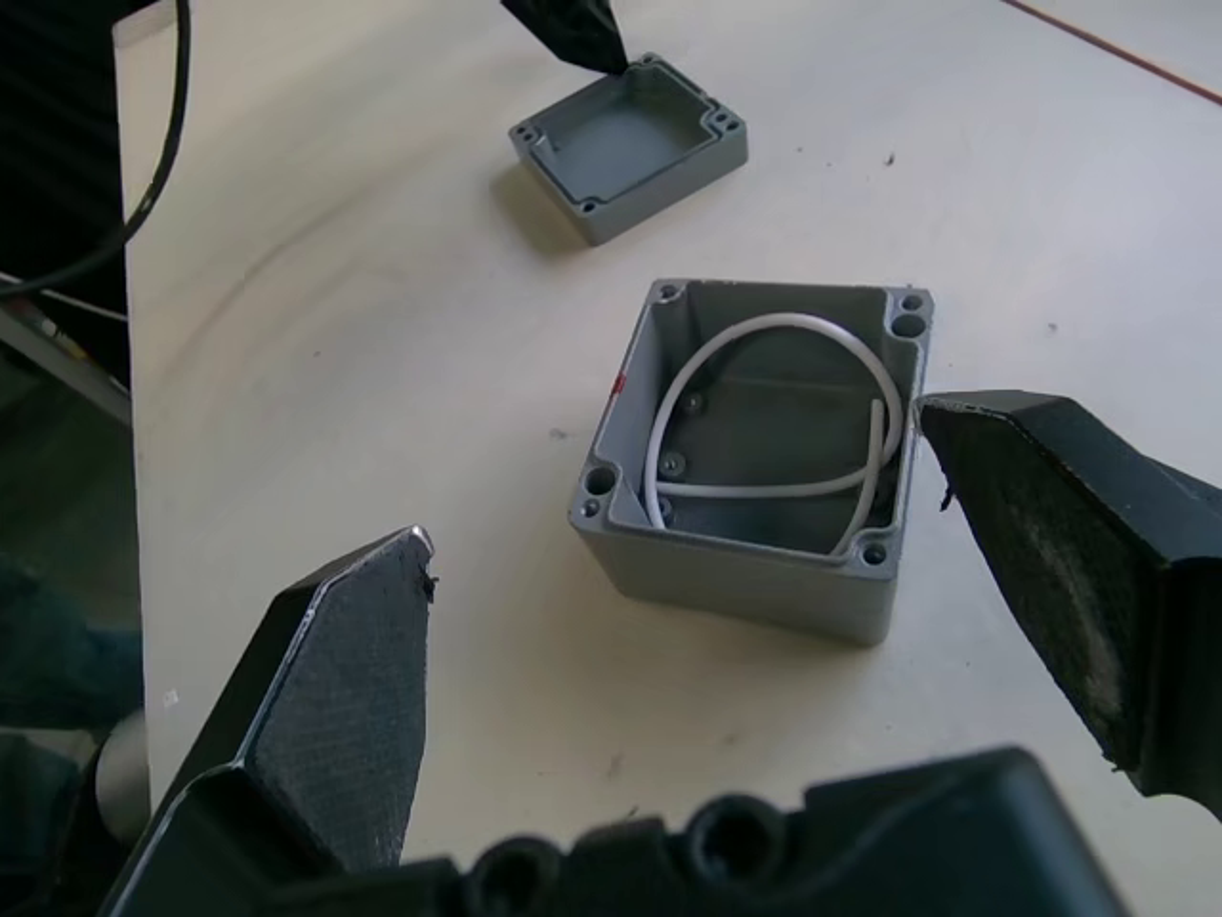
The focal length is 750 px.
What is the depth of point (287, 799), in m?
0.065
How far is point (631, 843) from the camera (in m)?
0.052
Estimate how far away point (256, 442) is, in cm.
26.3
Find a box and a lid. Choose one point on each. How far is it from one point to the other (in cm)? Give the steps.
Box: at (755, 461), depth ≈ 19.4 cm
Lid: at (631, 144), depth ≈ 29.0 cm
Gap in the image plane ≈ 12.6 cm
Depth gap = 29.0 - 19.4 = 9.6 cm
Distance = sqrt(gap in the image plane^2 + depth gap^2) = sqrt(12.6^2 + 9.6^2) = 15.8 cm
